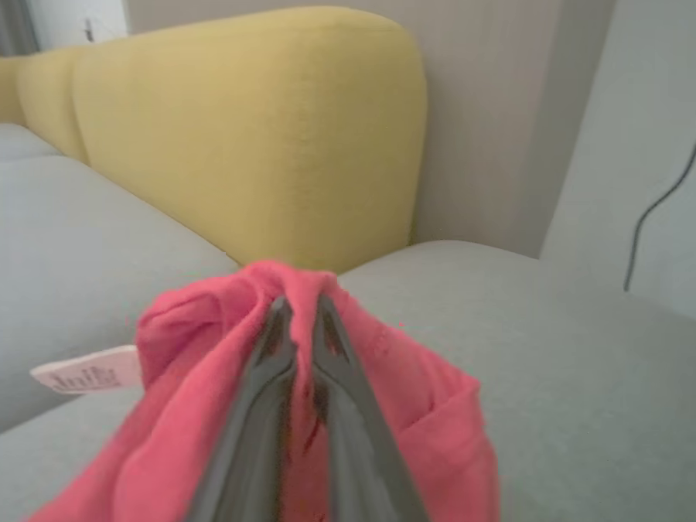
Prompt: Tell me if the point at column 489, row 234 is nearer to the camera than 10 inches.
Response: no

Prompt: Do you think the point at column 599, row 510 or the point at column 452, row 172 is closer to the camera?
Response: the point at column 599, row 510

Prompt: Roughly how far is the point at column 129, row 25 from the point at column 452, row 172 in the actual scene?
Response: 57.5 inches

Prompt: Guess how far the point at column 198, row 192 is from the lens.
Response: 26.9 inches

